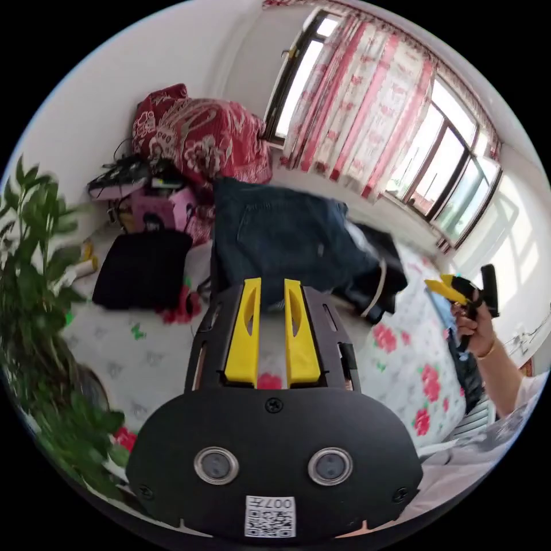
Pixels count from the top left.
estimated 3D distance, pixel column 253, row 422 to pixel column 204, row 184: 69 centimetres
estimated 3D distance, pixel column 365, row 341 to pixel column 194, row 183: 89 centimetres
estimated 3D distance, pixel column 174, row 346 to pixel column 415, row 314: 119 centimetres
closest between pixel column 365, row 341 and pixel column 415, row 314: pixel column 365, row 341
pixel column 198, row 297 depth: 45 centimetres
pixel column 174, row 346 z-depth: 34 centimetres
